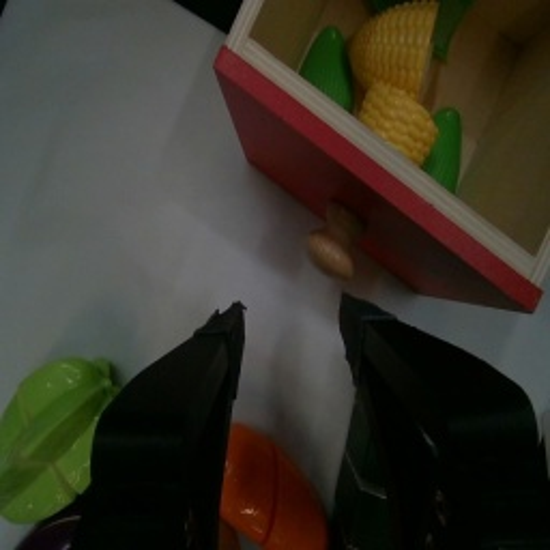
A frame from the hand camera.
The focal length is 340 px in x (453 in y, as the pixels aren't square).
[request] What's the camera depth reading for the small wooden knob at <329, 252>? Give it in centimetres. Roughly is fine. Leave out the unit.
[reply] 13
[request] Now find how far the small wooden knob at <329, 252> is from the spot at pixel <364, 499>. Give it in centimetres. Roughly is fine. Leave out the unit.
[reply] 8
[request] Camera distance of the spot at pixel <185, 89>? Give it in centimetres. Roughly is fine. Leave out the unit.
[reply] 18
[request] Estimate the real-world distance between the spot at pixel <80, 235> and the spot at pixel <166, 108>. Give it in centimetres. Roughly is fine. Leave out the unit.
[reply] 7
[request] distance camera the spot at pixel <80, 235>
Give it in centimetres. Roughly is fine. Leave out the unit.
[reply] 18
